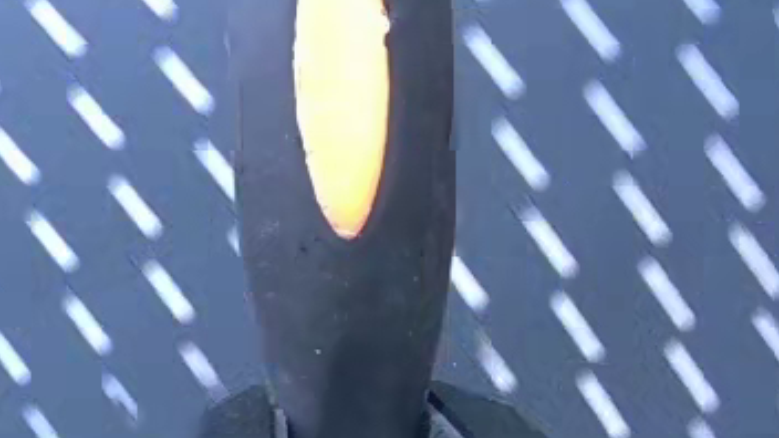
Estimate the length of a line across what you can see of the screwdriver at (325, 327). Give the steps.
True size ≈ 1.8 cm
Opposite edges: (260, 330), (441, 323)
Apparent size = √((441 - 260)² + (330 - 323)²) = 181 px
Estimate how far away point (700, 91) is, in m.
0.16
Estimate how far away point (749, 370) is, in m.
0.16
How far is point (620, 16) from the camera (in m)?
0.16
